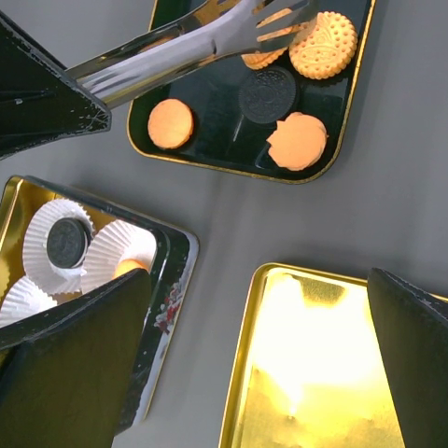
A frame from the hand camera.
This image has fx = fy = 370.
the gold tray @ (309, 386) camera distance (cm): 25.9
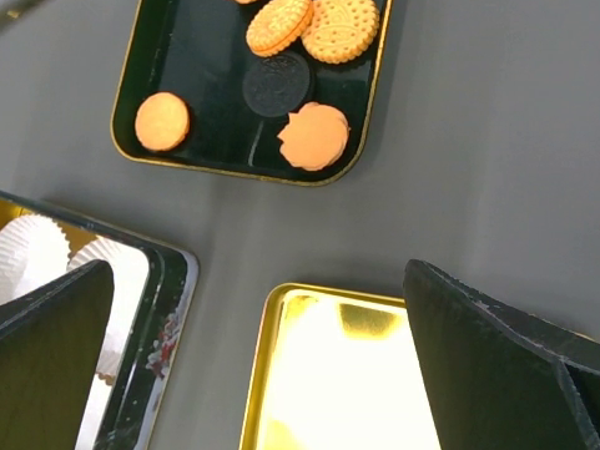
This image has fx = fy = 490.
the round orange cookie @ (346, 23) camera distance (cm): 29.5
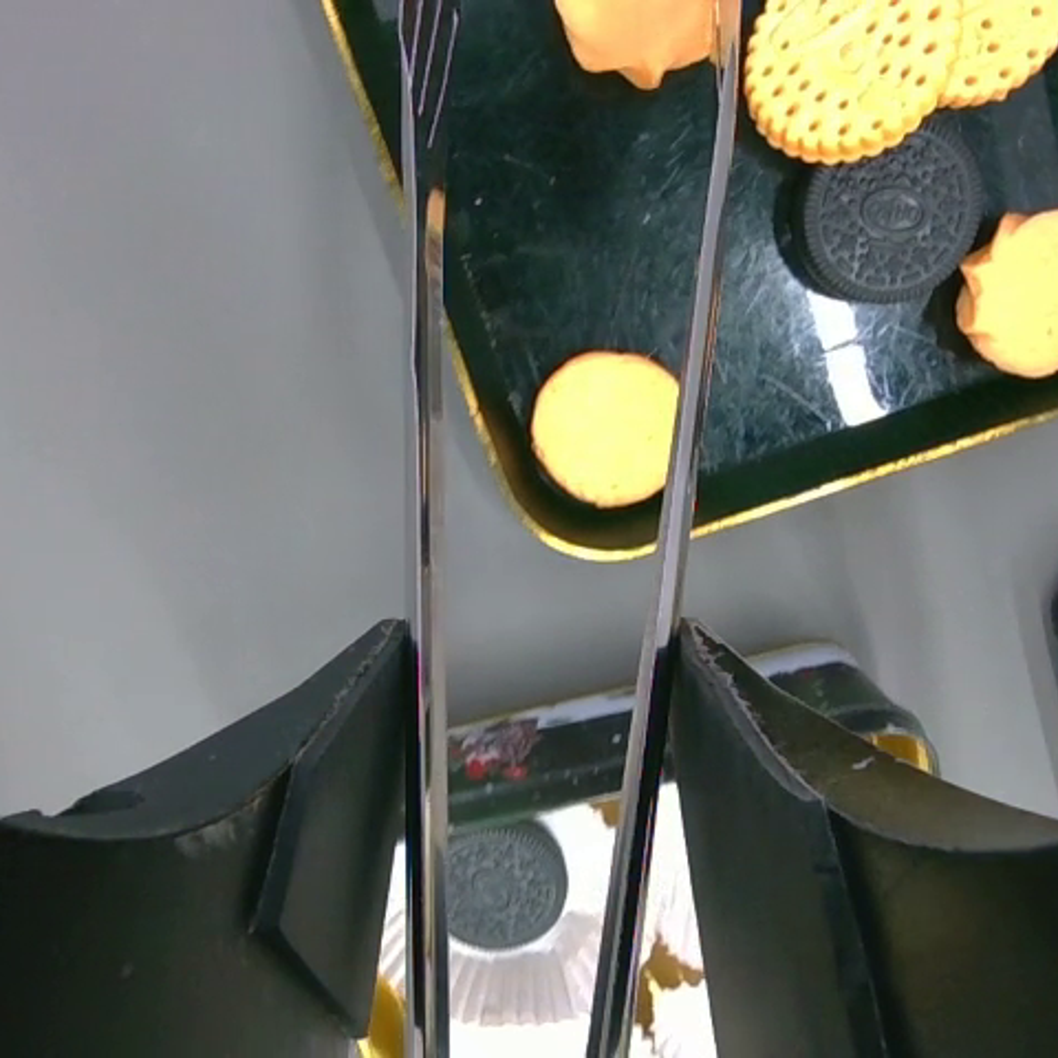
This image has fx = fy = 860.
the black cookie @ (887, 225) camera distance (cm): 21.6
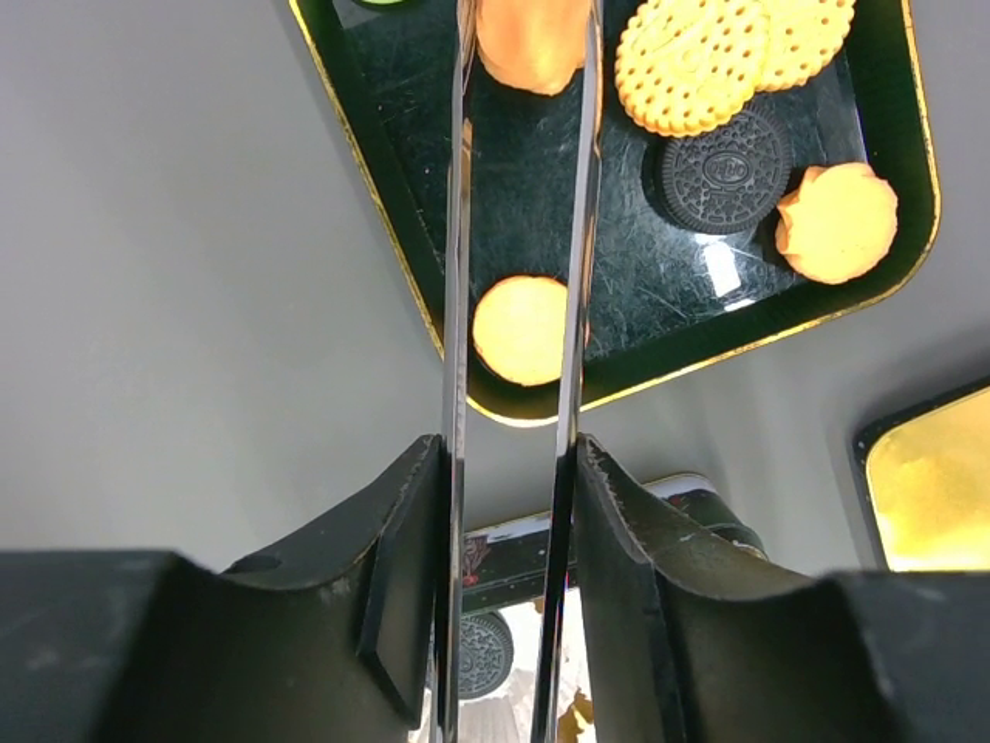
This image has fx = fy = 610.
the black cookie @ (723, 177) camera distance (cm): 20.9
